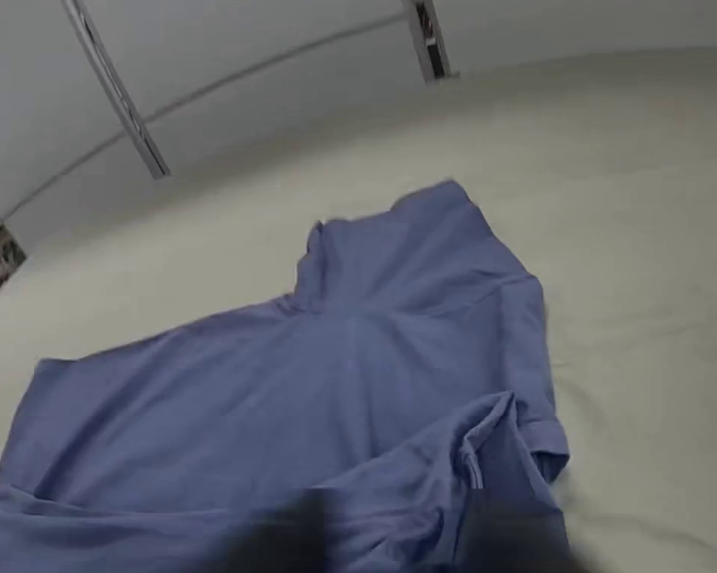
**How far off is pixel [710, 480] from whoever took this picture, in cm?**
17 centimetres.

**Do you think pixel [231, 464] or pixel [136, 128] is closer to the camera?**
Pixel [231, 464].

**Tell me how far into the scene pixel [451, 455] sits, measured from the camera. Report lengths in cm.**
19 centimetres.

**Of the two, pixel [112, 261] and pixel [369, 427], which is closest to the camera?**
Pixel [369, 427].

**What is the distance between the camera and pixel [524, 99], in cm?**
69 centimetres.

